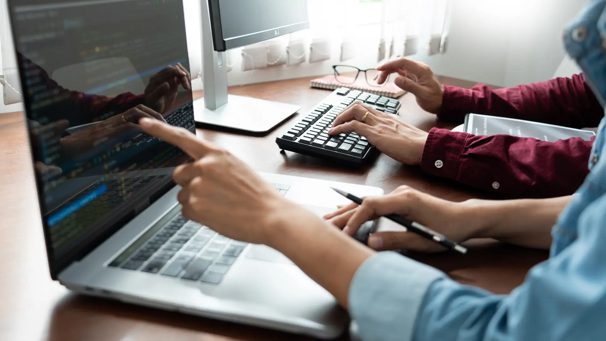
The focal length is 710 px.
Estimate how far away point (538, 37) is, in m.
1.716
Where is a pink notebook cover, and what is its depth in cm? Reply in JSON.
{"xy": [358, 85], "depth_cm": 133.0}
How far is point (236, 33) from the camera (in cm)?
105.6
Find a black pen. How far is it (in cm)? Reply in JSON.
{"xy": [412, 227], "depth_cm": 71.1}
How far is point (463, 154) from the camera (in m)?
0.894
